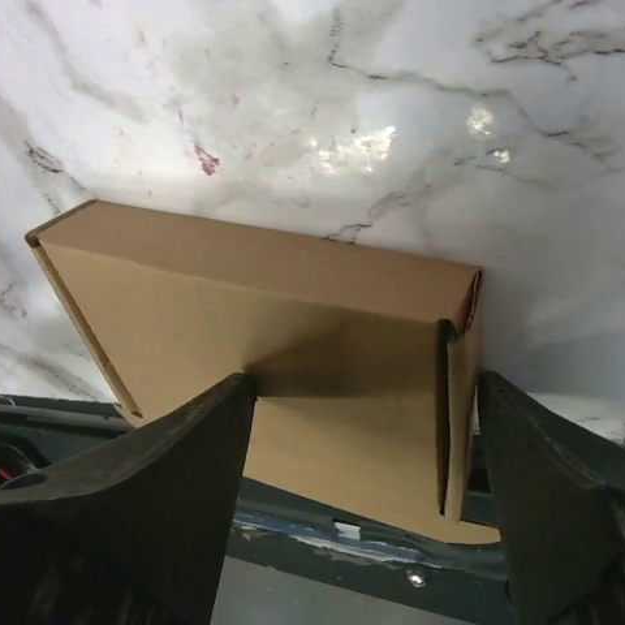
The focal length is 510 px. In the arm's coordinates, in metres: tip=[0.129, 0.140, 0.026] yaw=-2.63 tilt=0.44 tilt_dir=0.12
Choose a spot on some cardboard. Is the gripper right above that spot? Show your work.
Cardboard: at (357, 339)
Spot straight below the gripper: (364, 382)
Error right in the picture ≈ 0.004 m
Error up in the picture ≈ 0.028 m
Picture right, in the arm's axes = (cos(yaw), sin(yaw)) = (cos(-2.63), sin(-2.63)) = (-0.872, -0.490)
Picture up, in the arm's axes = (-sin(yaw), cos(yaw)) = (0.490, -0.872)
Move = error right · picture right + error up · picture up = 0.004 · (-0.872, -0.490) + 0.028 · (0.490, -0.872) = (0.010, -0.026) m
Target = tip + move = (0.129, 0.140) + (0.010, -0.026) = (0.139, 0.114) m
Distance to move = √(0.010² + (-0.026)²) = 0.028 m
Lined up (within 0.02 m)? 0.028 ≥ 0.02, so no
